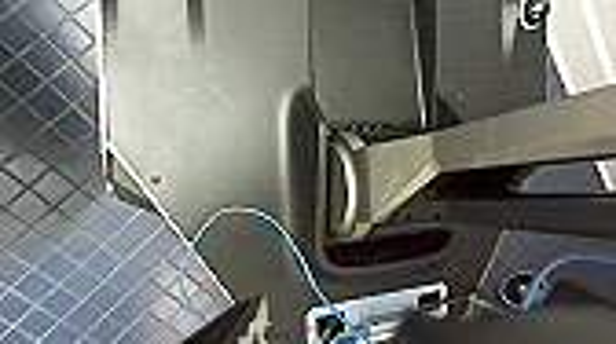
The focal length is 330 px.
**Question:** What's the spatial distance between the spot at <595, 42> and the spot at <291, 133> in cm? Just the number.
**Answer:** 93.6

**Question:** Which is at a greater distance from the camera, the spot at <309, 56> or the spot at <599, 64>?
**Answer:** spot at <599, 64>

**Question:** Where along the depth axis is the spot at <438, 254>, counting from the camera in cm? Just the number.
**Answer:** 44.1

**Question:** In this picture, how far from the camera is the spot at <291, 133> in cm? Just the number.
**Answer:** 37.8

**Question:** What's the 3D distance the spot at <438, 254> to the spot at <221, 151> in cm? Just the number.
**Answer:** 31.1

**Question:** Depth reading at the spot at <221, 151> in cm? Just the number.
**Answer:** 36.5

